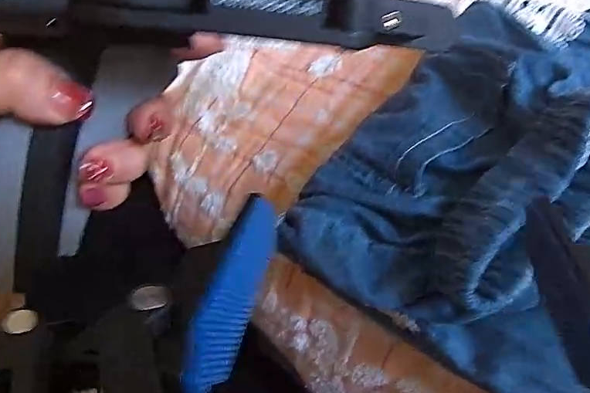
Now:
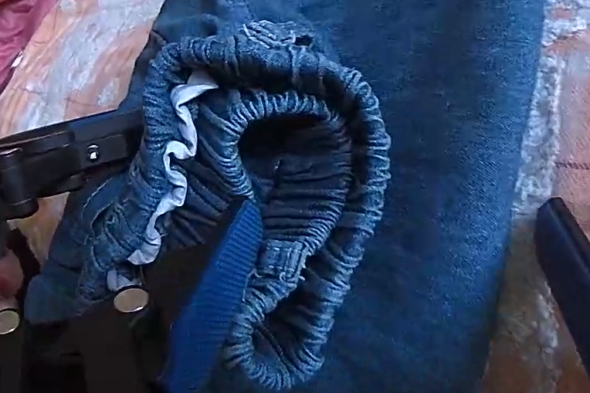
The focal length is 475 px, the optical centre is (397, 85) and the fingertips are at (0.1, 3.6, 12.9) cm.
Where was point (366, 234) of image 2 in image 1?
out of view
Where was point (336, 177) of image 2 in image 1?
out of view
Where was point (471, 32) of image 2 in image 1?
out of view
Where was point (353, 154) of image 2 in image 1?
out of view
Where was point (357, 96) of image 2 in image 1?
out of view
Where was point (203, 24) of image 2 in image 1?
[551, 64]
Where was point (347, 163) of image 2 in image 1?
out of view
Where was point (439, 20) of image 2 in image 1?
out of view
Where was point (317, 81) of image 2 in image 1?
out of view
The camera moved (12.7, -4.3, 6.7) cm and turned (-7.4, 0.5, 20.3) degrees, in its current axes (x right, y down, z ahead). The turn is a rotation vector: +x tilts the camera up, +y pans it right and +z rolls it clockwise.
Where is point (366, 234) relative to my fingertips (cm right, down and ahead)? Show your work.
Match in image 1: out of view, so can't triangulate
Depth ≈ 12.1 cm
Right of the camera = (x - centre x) · depth / focal length = (366 - 397) · 12.1 / 475 = -0.8 cm
Down from the camera = (y - centre y) · depth / focal length = (234 - 85) · 12.1 / 475 = 3.8 cm
From the fingertips = (right, down, depth) - fingertips = (-0.8, 3.8, 12.1) - (0.1, 3.6, 12.9) = (-0.9, 0.2, -0.8) cm
Would closing now pinch that exact spot? yes
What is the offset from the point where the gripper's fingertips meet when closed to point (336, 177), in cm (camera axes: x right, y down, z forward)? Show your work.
Match in image 1: out of view, so can't triangulate
Depth ≈ 12.3 cm
Right of the camera = (x - centre x) · depth / focal length = (336 - 397) · 12.3 / 475 = -1.6 cm
Down from the camera = (y - centre y) · depth / focal length = (177 - 85) · 12.3 / 475 = 2.4 cm
From the fingertips = (right, down, depth) - fingertips = (-1.6, 2.4, 12.3) - (0.1, 3.6, 12.9) = (-1.7, -1.2, -0.6) cm
Would closing now pinch that exact spot? maybe
